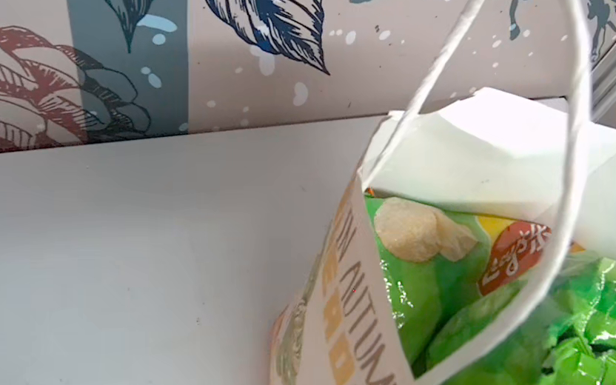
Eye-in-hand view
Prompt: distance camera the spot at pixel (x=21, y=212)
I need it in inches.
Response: 16.3 inches

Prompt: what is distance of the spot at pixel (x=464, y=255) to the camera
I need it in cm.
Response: 25.5 centimeters

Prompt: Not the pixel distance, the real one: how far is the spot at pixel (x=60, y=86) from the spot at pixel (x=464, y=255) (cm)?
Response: 34.8 centimeters

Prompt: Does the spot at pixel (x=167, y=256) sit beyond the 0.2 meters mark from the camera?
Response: yes

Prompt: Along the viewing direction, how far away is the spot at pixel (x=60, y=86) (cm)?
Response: 42.8 centimeters

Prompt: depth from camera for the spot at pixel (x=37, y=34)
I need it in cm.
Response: 38.8 centimeters

